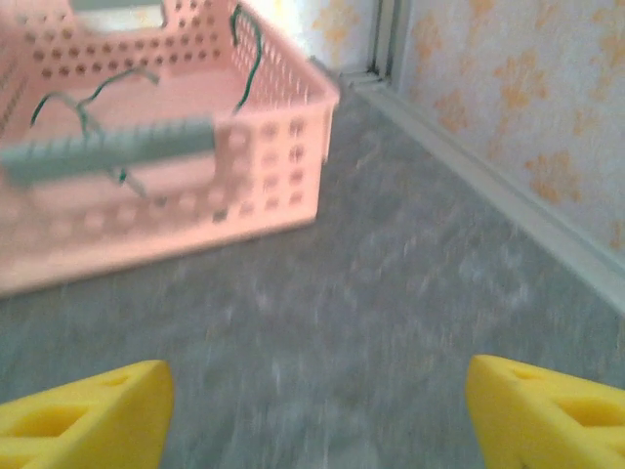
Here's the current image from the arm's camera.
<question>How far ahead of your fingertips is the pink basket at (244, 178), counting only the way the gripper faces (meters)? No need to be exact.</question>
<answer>0.12</answer>
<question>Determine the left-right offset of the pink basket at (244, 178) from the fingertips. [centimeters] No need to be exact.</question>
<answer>left 4</answer>
